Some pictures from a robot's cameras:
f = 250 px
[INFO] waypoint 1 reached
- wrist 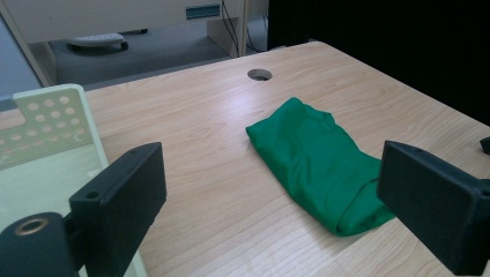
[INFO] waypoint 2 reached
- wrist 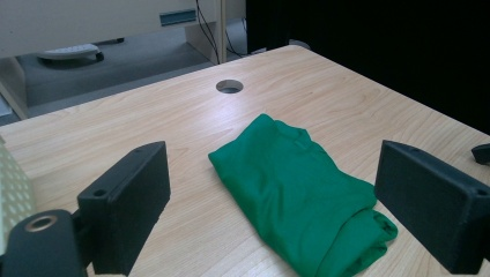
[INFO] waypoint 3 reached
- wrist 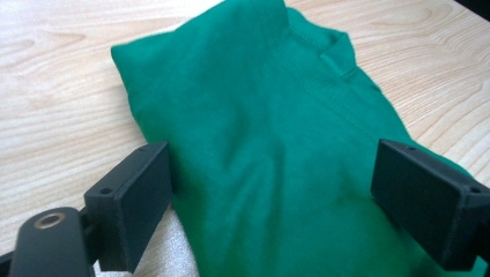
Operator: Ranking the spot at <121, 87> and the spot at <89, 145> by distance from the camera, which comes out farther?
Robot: the spot at <121, 87>
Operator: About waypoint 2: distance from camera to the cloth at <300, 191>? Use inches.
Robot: roughly 10.4 inches
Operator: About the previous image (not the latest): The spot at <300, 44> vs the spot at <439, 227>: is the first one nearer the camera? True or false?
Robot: false
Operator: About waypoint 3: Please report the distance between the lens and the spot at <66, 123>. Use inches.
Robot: roughly 4.5 inches
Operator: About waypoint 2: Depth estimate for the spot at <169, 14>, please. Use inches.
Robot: roughly 53.1 inches
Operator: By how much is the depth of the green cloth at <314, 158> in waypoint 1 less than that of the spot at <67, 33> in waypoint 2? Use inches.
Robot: 32.8 inches
